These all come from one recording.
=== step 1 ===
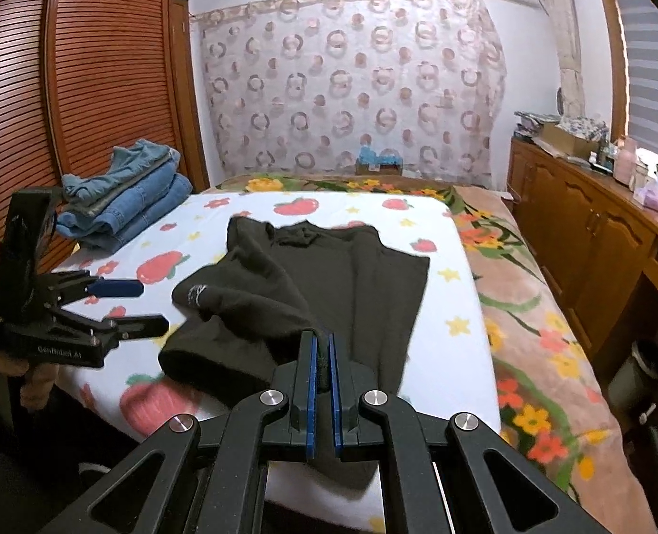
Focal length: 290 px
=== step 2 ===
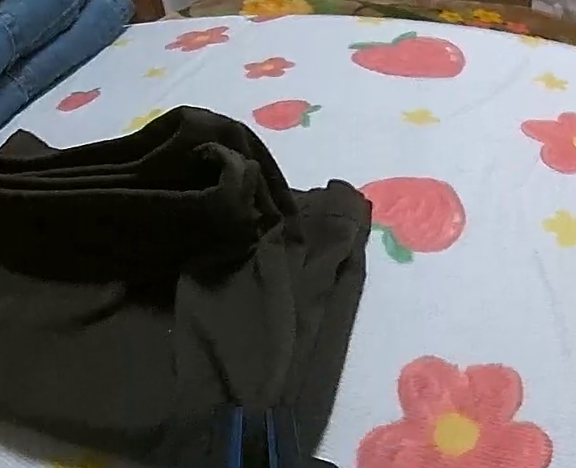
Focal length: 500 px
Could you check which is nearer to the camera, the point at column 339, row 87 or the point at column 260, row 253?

The point at column 260, row 253.

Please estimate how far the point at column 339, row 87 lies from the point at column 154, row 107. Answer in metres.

Roughly 0.12 m.

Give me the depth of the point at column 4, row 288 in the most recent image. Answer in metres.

Roughly 0.18 m.

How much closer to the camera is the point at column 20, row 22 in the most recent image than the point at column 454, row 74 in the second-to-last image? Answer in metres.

1.32 m.

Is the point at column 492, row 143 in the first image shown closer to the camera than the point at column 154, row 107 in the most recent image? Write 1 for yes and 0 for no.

0

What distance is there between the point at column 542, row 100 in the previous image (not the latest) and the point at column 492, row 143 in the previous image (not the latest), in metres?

Roughly 0.59 m.

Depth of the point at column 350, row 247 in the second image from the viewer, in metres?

Roughly 0.19 m.

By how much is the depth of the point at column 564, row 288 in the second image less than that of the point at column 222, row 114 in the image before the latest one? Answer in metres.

2.00 m.

